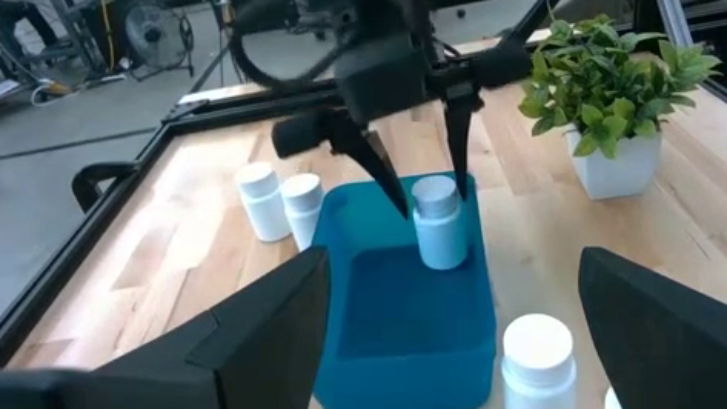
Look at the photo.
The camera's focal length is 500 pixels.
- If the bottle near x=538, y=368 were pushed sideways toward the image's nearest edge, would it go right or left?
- Right.
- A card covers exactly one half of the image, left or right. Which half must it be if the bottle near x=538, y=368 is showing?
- Left.
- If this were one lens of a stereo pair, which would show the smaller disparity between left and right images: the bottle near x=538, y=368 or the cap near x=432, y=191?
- The cap.
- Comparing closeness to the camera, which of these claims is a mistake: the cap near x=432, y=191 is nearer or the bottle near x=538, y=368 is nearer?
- The cap is nearer.
